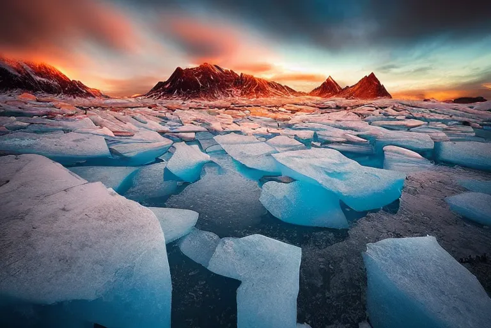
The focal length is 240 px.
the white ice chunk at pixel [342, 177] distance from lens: 267 centimetres
